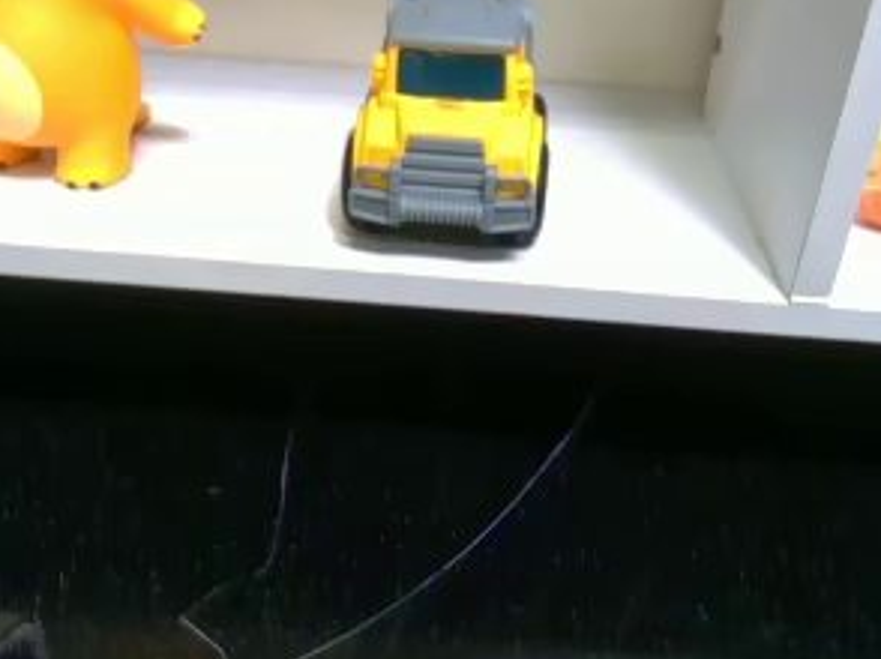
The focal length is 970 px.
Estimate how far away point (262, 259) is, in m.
0.295
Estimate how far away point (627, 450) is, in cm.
37.9
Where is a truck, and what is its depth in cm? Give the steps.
Position in the image: (447, 154)
Opposite edges: (369, 94), (547, 112)
Size in pixels = sqrt((547 - 369)**2 + (112 - 94)**2) = 179 px
Physical size ~ 5.4 cm
Depth = focal length * physical size / size in pixels = 970 * 5.4 / 179 = 29.3 cm
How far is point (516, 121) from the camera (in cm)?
27.9
